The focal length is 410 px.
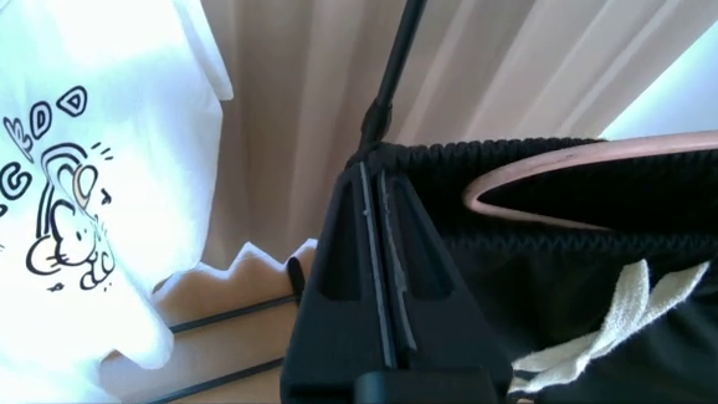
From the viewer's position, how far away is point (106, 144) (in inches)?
18.23

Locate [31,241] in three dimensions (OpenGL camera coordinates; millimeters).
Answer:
(-313, -38, -370)

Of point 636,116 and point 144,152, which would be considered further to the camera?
point 636,116

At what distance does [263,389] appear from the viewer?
1.111 meters

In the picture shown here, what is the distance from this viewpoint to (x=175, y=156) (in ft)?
1.903

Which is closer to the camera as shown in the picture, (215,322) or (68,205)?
(68,205)

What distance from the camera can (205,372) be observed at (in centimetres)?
110.4

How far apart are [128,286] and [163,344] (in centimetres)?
23.4

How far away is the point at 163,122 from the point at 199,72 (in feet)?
0.268

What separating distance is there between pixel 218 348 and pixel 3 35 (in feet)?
3.368

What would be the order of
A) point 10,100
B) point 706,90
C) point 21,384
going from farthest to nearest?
1. point 706,90
2. point 21,384
3. point 10,100

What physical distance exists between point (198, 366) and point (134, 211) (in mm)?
695

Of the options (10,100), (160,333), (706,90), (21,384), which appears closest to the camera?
(10,100)

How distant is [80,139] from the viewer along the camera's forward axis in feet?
1.383

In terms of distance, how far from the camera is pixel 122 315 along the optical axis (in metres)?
0.572

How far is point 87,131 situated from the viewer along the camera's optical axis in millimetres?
425

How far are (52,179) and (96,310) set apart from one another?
210mm

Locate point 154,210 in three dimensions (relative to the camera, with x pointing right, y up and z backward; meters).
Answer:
(-0.325, -0.014, -0.627)

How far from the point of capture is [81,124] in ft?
1.352

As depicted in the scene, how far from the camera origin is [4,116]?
1.027ft

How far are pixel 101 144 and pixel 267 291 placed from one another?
90.1 centimetres

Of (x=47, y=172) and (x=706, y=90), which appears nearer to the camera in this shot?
(x=47, y=172)

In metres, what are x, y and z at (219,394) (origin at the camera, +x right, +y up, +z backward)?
(-0.377, -0.518, -1.076)
